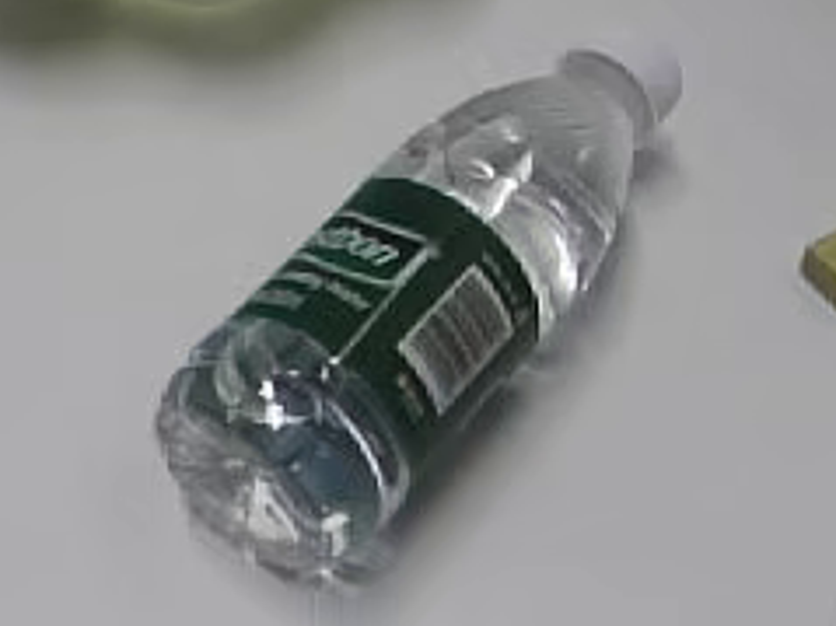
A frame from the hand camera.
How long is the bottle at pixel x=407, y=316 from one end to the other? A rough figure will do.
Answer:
About 16 centimetres.
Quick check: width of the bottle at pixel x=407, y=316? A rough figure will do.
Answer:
About 6 centimetres.
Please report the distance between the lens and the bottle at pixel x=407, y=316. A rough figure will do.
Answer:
About 38 centimetres.
